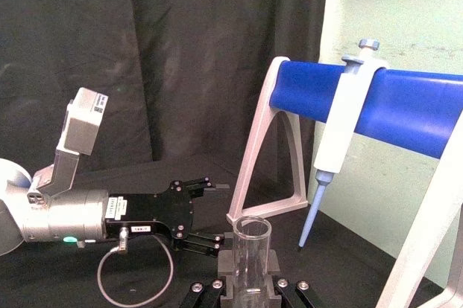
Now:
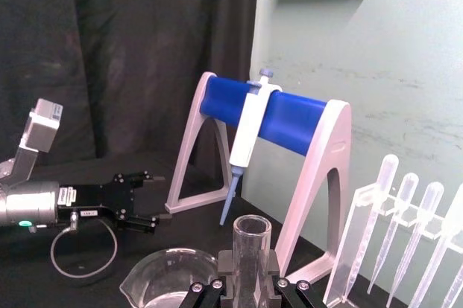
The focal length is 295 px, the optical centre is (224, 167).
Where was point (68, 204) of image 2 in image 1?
[118, 218]
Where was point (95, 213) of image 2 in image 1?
[148, 229]
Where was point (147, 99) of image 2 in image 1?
[205, 97]
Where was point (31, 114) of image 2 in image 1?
[69, 107]
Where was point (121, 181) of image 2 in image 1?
[179, 189]
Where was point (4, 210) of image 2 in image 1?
[46, 225]
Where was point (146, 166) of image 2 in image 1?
[205, 170]
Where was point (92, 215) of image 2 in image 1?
[145, 231]
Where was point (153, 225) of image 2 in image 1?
[216, 246]
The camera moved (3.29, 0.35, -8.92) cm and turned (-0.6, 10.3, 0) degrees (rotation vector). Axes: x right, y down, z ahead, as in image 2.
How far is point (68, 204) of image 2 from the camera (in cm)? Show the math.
Same point in image 1: (118, 218)
Lens distortion: small
Corrected for the turn = (118, 218) rotated by (0.6, -10.3, 0) degrees = (54, 219)
Parallax in y = 219 − 204 = 15 px
Pixels from centre = 219 − 167 = 52 px
Depth = (focal length × move down − pixels from centre × move ahead) / parallax = (295 × 0.35 − 52 × (-8.92)) / 15 = (103.25 − (-463.84)) / 15 = 567.09 / 15 = 37.8 cm
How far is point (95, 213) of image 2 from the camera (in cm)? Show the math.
Same point in image 1: (148, 229)
Lens distortion: small
Corrected for the turn = (148, 229) rotated by (0.6, -10.3, 0) degrees = (88, 230)
Parallax in y = 230 − 213 = 17 px
Pixels from centre = 230 − 167 = 63 px
Depth = (focal length × move down − pixels from centre × move ahead) / parallax = (295 × 0.35 − 63 × (-8.92)) / 17 = (103.25 − (-561.96)) / 17 = 665.21 / 17 = 39.1 cm
